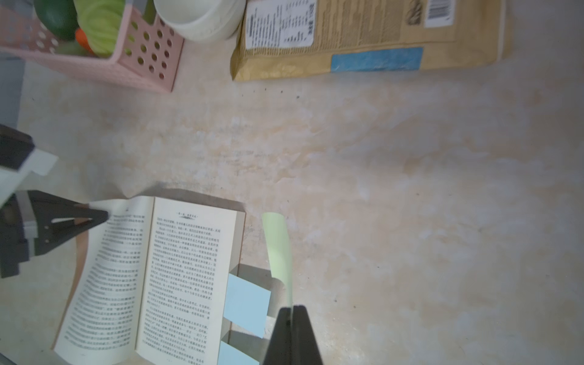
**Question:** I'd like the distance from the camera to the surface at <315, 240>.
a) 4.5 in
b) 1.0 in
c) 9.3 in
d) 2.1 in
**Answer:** c

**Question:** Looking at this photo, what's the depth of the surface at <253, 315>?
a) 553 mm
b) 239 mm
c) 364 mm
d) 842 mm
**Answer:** b

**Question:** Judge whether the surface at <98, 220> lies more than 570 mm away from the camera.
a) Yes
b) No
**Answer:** b

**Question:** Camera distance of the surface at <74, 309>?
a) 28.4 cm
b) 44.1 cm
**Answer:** a

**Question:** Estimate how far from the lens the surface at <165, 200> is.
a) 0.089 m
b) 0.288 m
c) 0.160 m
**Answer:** b

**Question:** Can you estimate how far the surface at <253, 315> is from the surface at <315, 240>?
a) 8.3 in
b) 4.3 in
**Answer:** b

